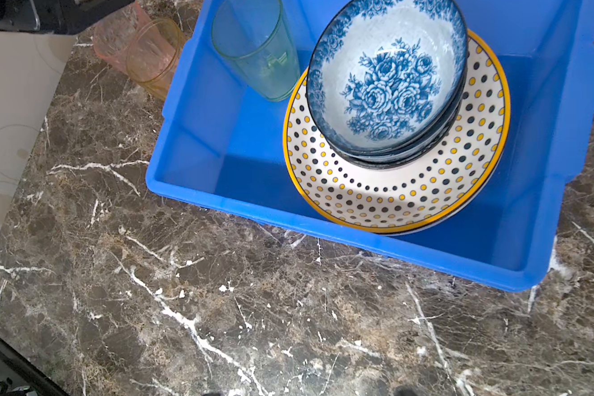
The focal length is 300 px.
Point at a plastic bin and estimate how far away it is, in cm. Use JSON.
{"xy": [216, 166], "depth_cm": 39.8}
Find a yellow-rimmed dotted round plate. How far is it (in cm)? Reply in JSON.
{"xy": [395, 200], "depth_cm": 29.2}
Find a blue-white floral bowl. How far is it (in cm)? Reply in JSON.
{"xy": [386, 69], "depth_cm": 26.2}
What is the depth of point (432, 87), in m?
0.240
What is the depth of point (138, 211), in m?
0.451
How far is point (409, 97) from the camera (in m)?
0.254
